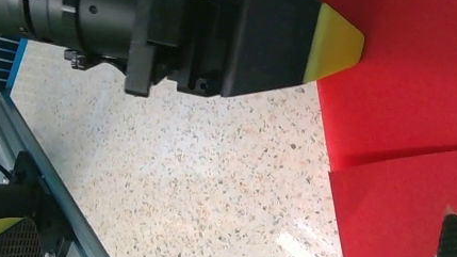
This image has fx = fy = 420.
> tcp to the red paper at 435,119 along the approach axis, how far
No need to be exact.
The red paper at 435,119 is 10cm ahead.
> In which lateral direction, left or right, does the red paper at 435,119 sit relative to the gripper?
The answer is right.
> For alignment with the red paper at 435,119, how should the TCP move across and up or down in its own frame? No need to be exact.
Go 9cm to the right and 3cm down.
